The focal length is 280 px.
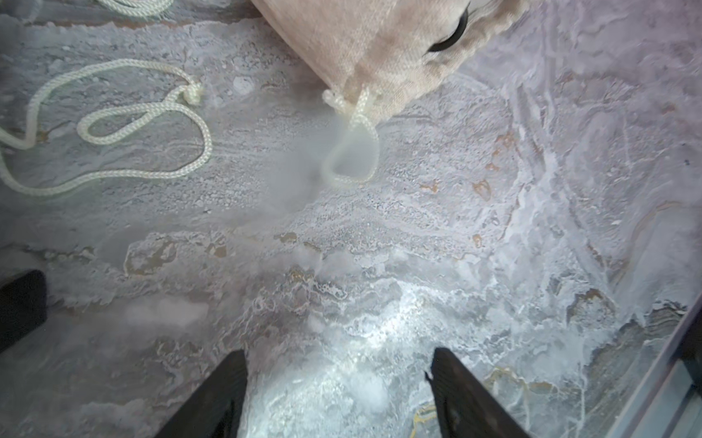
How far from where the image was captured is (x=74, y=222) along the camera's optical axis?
0.118m

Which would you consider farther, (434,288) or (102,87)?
(434,288)

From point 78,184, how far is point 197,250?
5.6cm

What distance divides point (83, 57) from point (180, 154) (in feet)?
0.197

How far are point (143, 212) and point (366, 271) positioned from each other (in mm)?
116

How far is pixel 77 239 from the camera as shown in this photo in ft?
0.387

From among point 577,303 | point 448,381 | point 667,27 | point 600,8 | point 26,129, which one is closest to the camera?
point 448,381

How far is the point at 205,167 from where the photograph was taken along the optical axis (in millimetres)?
138

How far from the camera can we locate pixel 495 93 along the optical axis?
0.695ft

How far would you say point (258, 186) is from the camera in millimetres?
146

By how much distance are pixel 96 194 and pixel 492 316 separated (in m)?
0.229

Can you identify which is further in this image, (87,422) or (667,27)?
(667,27)

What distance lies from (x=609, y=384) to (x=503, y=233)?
0.446ft

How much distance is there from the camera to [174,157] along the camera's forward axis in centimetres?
13.4

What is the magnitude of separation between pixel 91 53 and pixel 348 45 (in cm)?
12.7

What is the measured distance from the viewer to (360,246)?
0.535ft

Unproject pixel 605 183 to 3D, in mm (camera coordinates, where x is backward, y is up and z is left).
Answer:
(-244, 29, -216)

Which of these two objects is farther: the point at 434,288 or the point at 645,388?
the point at 645,388

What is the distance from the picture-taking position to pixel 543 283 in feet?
0.682

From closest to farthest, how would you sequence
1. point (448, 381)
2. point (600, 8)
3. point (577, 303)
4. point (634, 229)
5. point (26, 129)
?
point (448, 381) → point (26, 129) → point (577, 303) → point (634, 229) → point (600, 8)

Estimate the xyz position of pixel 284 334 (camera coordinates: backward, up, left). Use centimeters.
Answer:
(-14.4, -5.5, 3.4)

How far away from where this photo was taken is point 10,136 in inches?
4.30

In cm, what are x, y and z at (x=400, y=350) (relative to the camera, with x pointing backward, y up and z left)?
(-16.5, -7.0, -2.8)
